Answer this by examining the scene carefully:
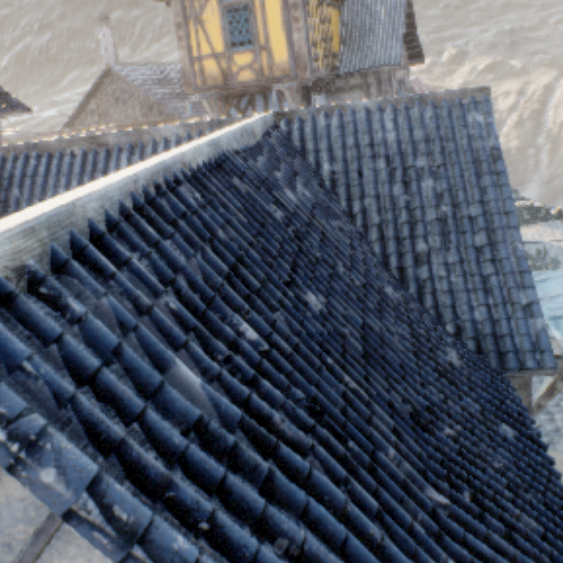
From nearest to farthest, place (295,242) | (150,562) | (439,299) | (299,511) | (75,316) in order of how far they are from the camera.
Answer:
1. (150,562)
2. (75,316)
3. (299,511)
4. (295,242)
5. (439,299)

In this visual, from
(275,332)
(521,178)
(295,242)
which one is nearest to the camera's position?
(275,332)

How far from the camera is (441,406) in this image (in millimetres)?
4950

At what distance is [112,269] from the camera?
103 inches

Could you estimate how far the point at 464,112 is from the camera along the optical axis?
8.42m

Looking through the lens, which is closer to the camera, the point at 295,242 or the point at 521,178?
the point at 295,242

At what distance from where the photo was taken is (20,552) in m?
2.93

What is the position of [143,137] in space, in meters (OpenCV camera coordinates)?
(-2.08, -2.21, 9.17)

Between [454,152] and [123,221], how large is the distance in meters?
6.15

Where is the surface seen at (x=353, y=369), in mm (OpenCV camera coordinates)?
(475, 546, 4224)

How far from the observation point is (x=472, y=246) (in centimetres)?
770

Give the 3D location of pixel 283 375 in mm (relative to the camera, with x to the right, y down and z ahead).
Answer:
(11, 451, 3263)

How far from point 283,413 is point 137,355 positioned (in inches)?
31.5

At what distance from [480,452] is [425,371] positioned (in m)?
0.99

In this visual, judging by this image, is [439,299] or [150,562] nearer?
[150,562]

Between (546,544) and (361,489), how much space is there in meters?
1.86

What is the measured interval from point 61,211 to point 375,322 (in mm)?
3449

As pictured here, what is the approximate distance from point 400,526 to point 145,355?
147cm

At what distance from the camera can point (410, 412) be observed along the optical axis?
4.42 meters

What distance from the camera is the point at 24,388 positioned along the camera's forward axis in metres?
1.91

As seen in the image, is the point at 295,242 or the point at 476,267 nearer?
the point at 295,242

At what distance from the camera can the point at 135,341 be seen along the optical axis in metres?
2.47

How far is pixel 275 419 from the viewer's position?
2775 millimetres
